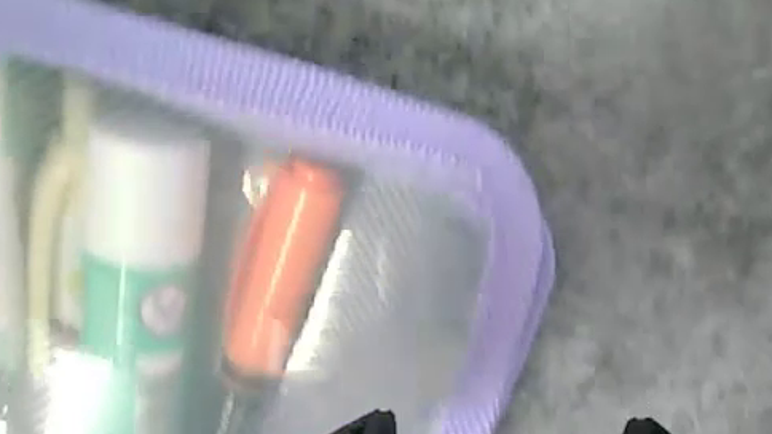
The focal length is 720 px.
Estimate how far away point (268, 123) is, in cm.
13.5
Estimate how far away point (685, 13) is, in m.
0.128
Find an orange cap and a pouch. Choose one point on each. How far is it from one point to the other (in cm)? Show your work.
Orange cap: pixel (286, 257), depth ≈ 14.7 cm
Pouch: pixel (490, 353), depth ≈ 15.8 cm
Difference in the image plane ≈ 4.7 cm
Depth difference = 15.8 − 14.7 = 1.1 cm
Total distance = √(difference in the image plane² + depth difference²) = √(4.7² + 1.1²) = 4.8 cm
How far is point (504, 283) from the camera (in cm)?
15.1
